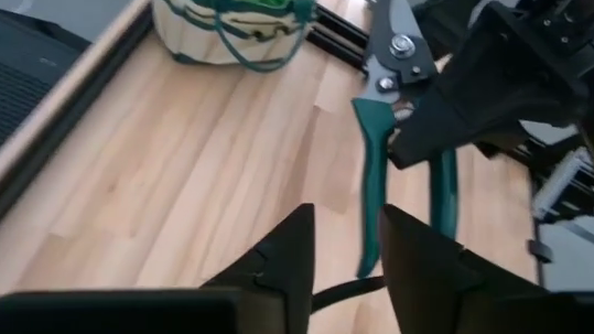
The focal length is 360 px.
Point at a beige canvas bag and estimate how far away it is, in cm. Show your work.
Position in the image: (230, 20)
Edge pixels: (153, 15), (314, 15)
Size in pixels = 314 - 153 = 161 px
Physical size ~ 18.9 cm
Distance from the camera = focal length * physical size / size in pixels = 360 * 18.9 / 161 = 42.3 cm
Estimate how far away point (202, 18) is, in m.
0.389
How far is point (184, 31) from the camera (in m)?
0.415
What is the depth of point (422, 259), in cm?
7.1
